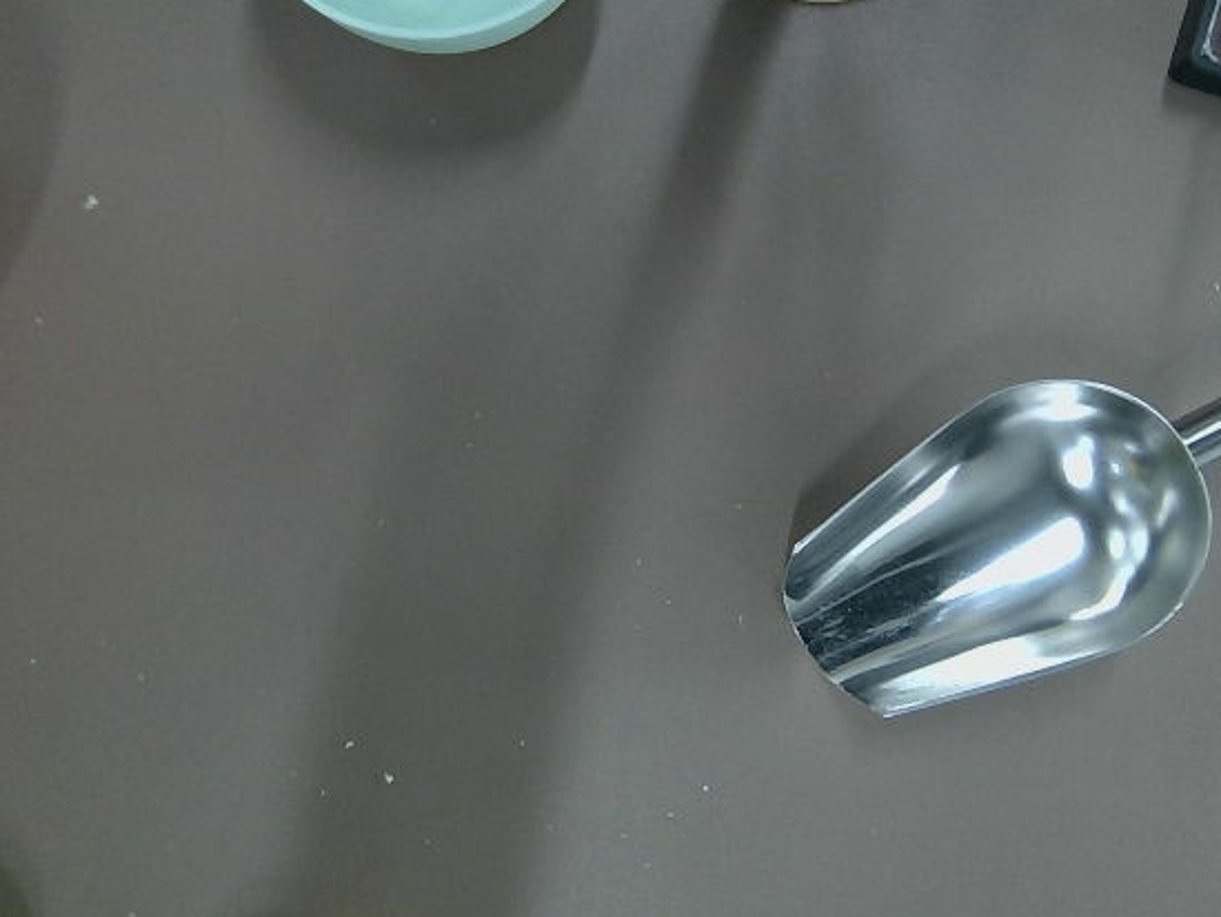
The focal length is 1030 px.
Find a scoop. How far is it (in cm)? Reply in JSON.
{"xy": [1033, 538], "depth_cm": 36.6}
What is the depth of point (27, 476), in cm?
38.8
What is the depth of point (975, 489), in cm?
36.7
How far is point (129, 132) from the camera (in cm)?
39.7
